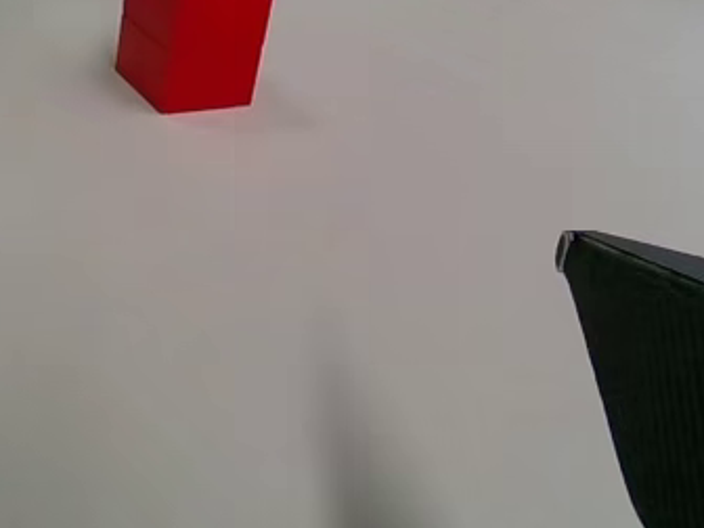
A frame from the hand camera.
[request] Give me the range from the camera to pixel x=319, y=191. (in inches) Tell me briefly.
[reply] I'd say 8.3in.
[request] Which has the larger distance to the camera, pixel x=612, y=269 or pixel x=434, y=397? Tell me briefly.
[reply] Looks like pixel x=434, y=397.
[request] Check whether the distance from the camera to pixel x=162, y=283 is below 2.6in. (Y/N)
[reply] N
